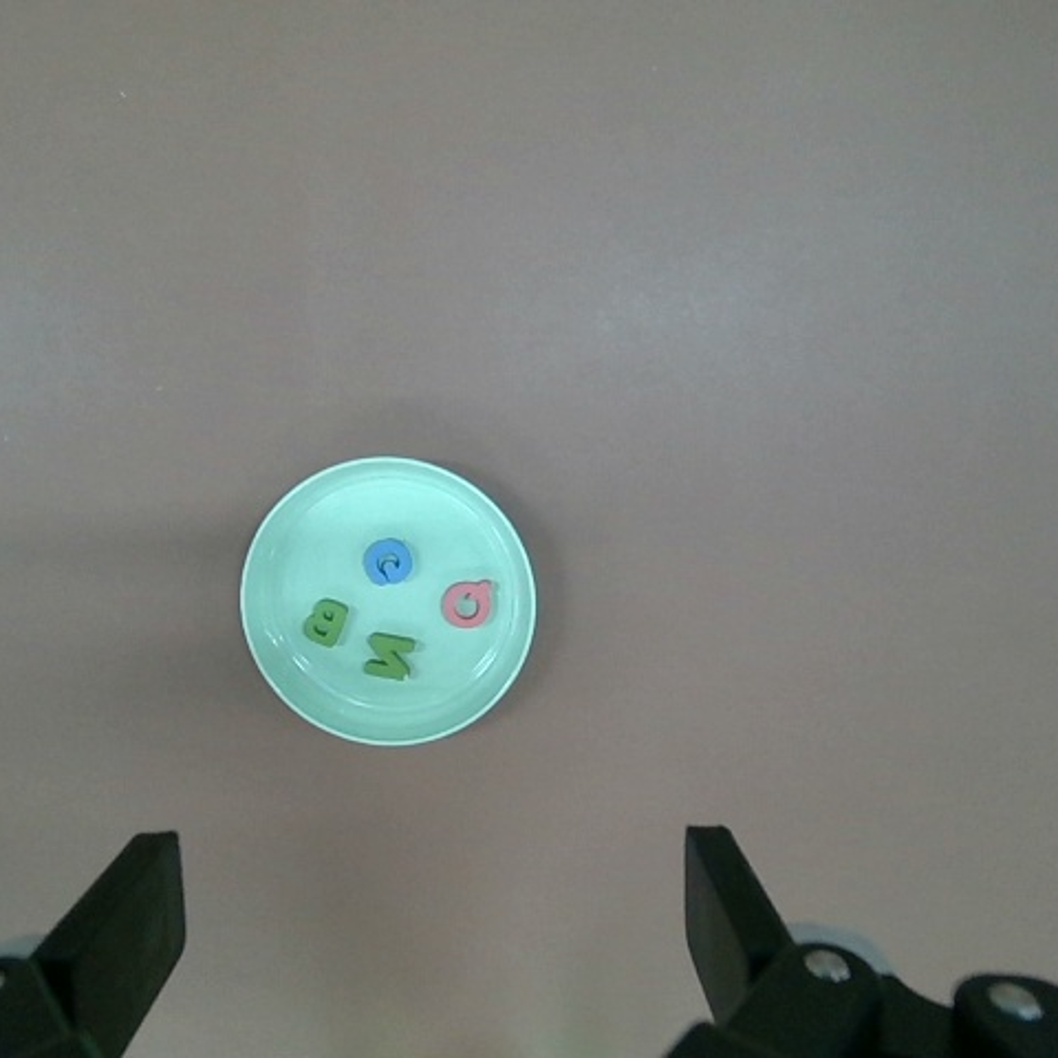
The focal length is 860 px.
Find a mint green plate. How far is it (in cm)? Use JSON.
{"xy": [400, 662], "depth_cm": 59.6}
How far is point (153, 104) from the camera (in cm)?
55.8
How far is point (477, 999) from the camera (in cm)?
64.2
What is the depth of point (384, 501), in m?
0.58
